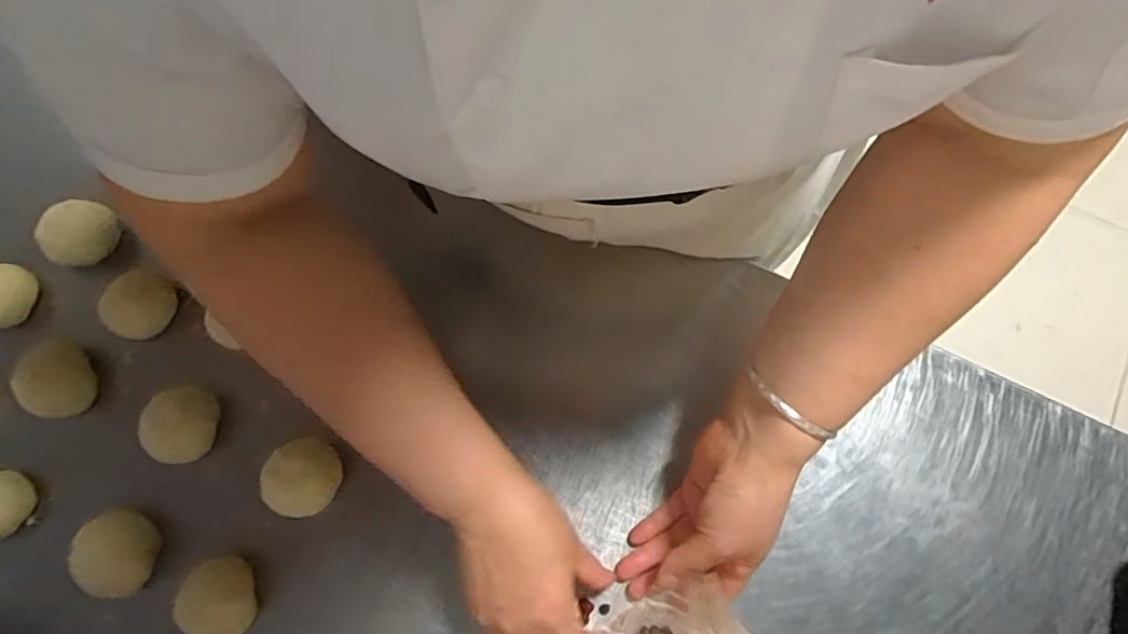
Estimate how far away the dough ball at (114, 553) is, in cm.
44.8
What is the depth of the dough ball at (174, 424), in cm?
47.6
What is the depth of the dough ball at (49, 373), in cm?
49.1
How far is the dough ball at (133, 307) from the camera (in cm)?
50.5
